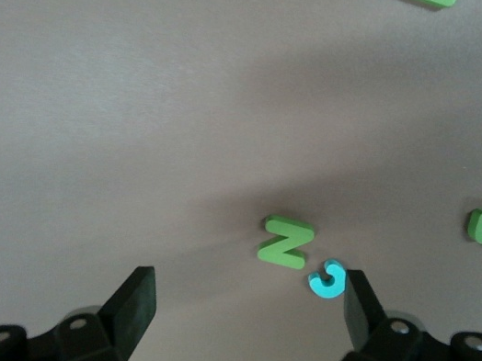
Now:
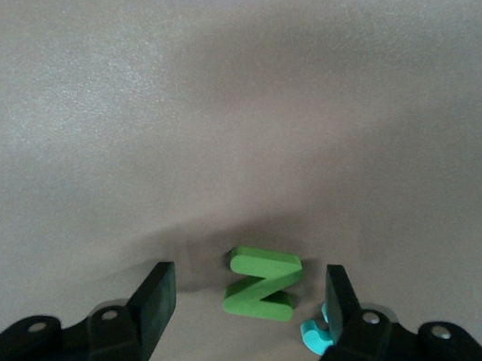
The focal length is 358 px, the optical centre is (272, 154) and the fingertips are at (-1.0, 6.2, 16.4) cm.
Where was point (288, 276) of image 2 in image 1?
[304, 237]
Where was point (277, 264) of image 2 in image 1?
[297, 228]
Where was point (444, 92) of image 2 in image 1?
[428, 113]
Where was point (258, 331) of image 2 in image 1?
[278, 275]
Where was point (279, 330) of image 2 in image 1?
[293, 275]
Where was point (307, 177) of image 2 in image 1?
[323, 169]
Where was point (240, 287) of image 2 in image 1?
[270, 242]
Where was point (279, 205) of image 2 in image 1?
[302, 187]
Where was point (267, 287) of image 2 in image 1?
[288, 243]
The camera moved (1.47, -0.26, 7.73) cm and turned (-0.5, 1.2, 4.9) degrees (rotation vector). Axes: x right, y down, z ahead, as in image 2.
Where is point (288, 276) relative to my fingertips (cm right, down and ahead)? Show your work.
Match in image 1: (304, 237)
Lens distortion: small
Without the rotation = (304, 237) rotated by (0.5, -1.2, -4.9) degrees = (303, 231)
Parallax in y = 231 - 276 = -45 px
Pixels from centre = 231 - 154 = 77 px
Depth = (focal length * move down - pixels from centre * move ahead) / parallax = (358 * (-0.26) - 77 * 7.73) / (-45) = (-93.08 - 595.21) / (-45) = -688.29 / (-45) = 15.3 cm
Right of the camera = (x - centre x) * depth / focal length = (288 - 272) * 15.3 / 358 = 0.7 cm
Down from the camera = (y - centre y) * depth / focal length = (276 - 154) * 15.3 / 358 = 5.2 cm
Offset = (right, down, depth) - fingertips = (0.7, 5.2, 15.3) - (-1.0, 6.2, 16.4) = (1.7, -1.0, -1.1) cm
Is that point where the fingertips would close? maybe
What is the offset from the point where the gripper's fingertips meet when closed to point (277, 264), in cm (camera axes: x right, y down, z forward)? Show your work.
Match in image 1: (297, 228)
Lens distortion: small
Without the rotation = (297, 228) rotated by (0.5, -1.2, -4.9) degrees = (296, 223)
Parallax in y = 223 - 264 = -41 px
Pixels from centre = 223 - 154 = 69 px
Depth = (focal length * move down - pixels from centre * move ahead) / parallax = (358 * (-0.26) - 69 * 7.73) / (-41) = (-93.08 - 533.37) / (-41) = -626.45 / (-41) = 15.3 cm
Right of the camera = (x - centre x) * depth / focal length = (277 - 272) * 15.3 / 358 = 0.2 cm
Down from the camera = (y - centre y) * depth / focal length = (264 - 154) * 15.3 / 358 = 4.7 cm
Offset = (right, down, depth) - fingertips = (0.2, 4.7, 15.3) - (-1.0, 6.2, 16.4) = (1.2, -1.5, -1.1) cm
Is that point where the fingertips would close? maybe
